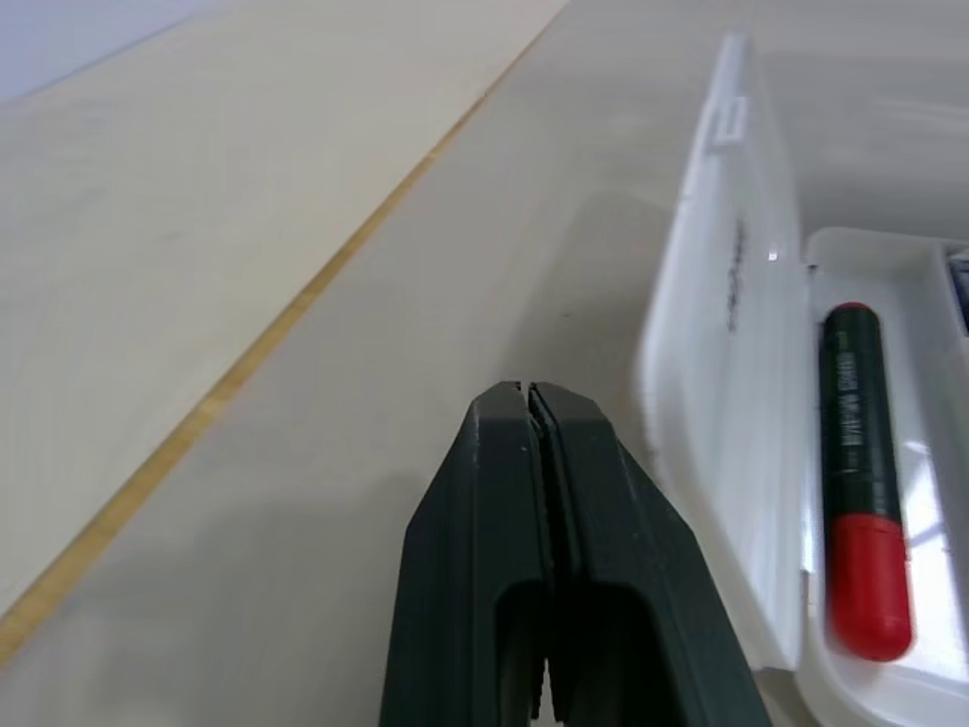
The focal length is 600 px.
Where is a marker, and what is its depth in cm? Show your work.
Location: (863, 511)
Edges: (823, 485), (894, 480)
Apparent size = √((894 − 823)² + (485 − 480)²) = 71 px
Physical size ≈ 1.9 cm
Distance = focal length × physical size ÷ apparent size = 600 × 1.9 ÷ 71 = 16.1 cm
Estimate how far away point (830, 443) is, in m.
0.182
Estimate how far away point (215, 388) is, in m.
0.231
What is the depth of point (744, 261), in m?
0.159
